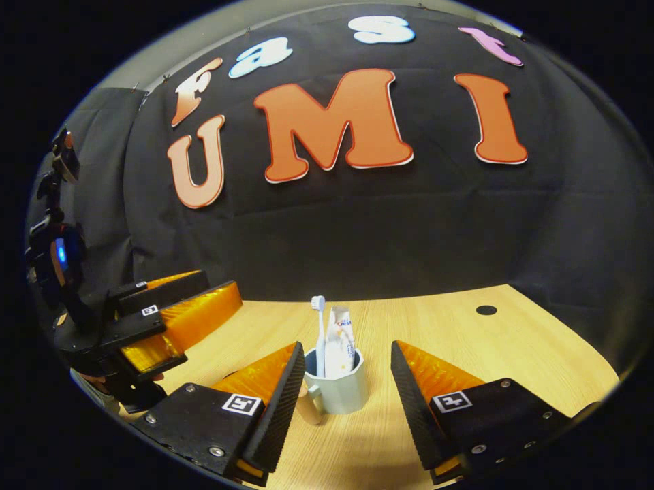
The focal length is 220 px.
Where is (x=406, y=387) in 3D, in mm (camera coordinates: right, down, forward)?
(40, 81, 86)

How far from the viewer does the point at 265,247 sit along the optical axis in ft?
2.091

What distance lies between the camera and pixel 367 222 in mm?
533

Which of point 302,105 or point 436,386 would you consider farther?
point 302,105

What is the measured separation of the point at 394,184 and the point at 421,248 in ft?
0.620

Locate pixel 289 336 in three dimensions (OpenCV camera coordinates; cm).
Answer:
(-9.0, 23.8, 47.5)

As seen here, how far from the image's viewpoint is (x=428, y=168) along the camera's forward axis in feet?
1.460

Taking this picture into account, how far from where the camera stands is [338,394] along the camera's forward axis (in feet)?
0.672

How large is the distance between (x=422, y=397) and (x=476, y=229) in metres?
0.523

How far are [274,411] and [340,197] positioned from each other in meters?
0.513

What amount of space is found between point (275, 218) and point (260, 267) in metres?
0.183

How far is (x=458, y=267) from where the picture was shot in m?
0.506

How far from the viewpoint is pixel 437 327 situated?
1.296 ft

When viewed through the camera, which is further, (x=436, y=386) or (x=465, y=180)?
(x=465, y=180)

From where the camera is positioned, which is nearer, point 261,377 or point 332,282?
point 261,377

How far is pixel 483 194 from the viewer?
0.424 m

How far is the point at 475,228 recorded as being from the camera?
0.460 meters
